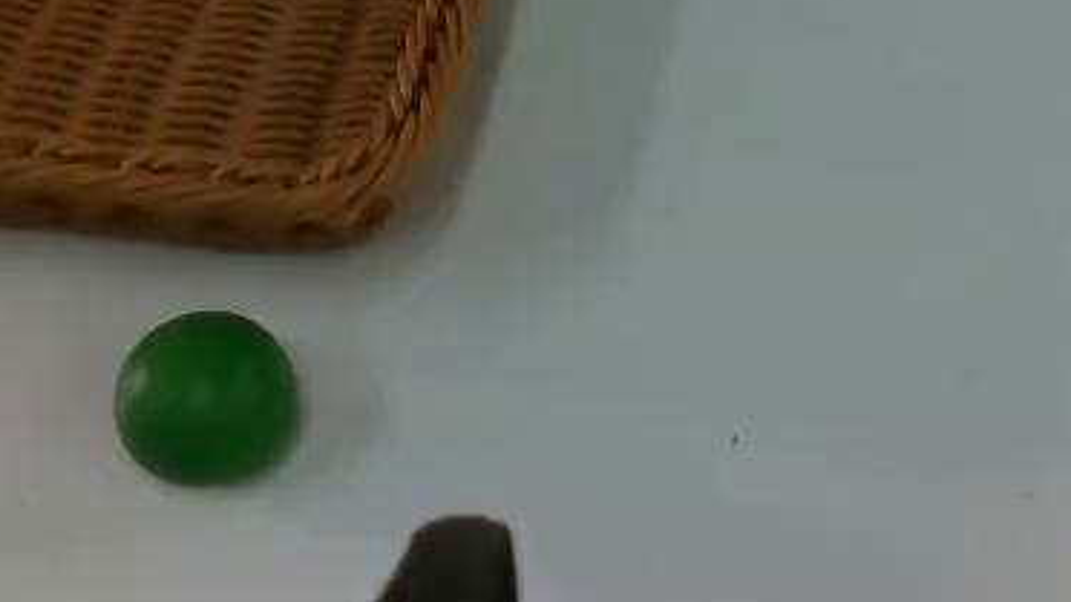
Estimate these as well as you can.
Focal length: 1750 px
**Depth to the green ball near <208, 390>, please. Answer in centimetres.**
42.4cm

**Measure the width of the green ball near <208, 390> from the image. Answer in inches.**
1.7in

